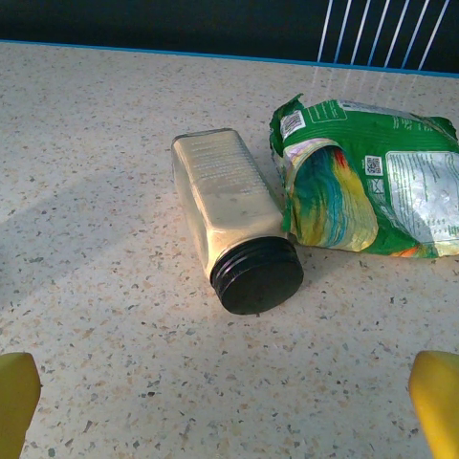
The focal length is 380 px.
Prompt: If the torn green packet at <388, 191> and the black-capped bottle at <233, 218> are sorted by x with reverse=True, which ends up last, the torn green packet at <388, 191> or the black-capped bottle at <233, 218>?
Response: the black-capped bottle

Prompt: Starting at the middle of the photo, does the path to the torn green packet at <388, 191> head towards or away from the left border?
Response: away from

